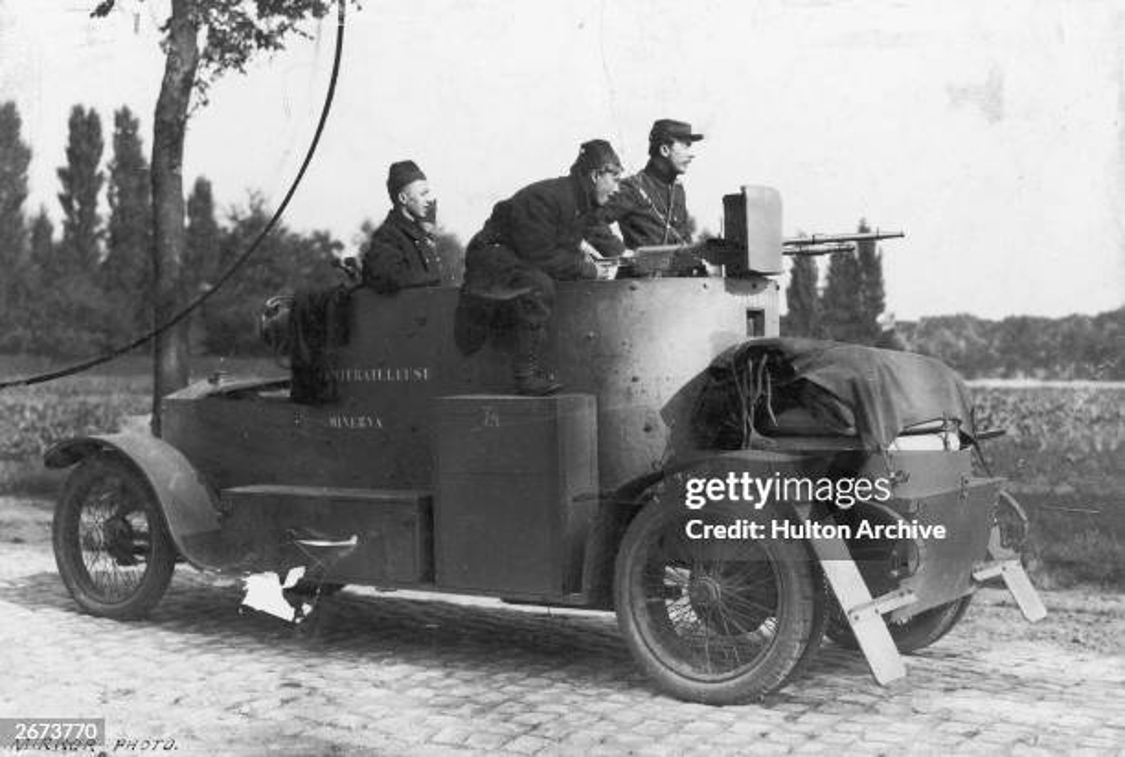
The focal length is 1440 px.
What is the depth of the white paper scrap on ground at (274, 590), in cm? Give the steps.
Endpoints: (240, 604), (311, 604)
Real size ≈ 35.4 cm
Size in the image = 311 − 240 = 71 px
Distance = focal length × real size ÷ size in the image = 1440 × 35.4 ÷ 71 = 718.0 cm
